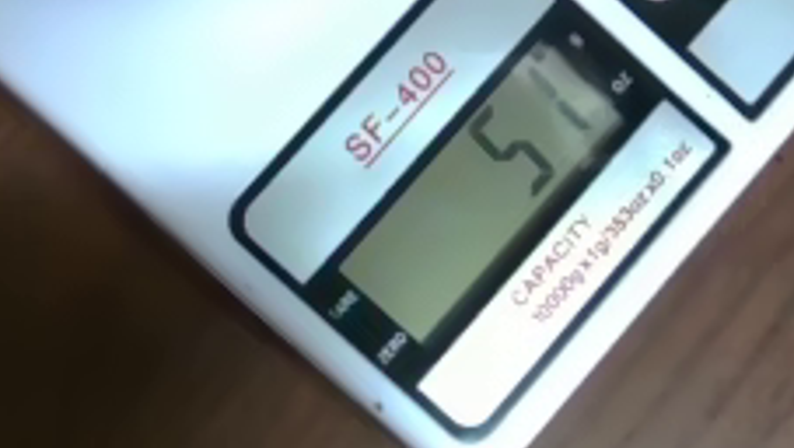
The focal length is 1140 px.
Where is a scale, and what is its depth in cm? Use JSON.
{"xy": [435, 12], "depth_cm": 18.7}
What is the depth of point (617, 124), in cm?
18.9
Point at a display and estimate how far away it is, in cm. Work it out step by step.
Pixel: (536, 134)
Endpoints: (379, 304), (585, 80)
Size in pixels = √((585 - 379)² + (304 - 80)²) = 304 px
True size ≈ 5.1 cm
Distance from the camera = focal length · true size / size in pixels = 1140 · 5.1 / 304 = 19.1 cm
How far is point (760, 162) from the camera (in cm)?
19.0
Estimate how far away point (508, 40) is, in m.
0.188
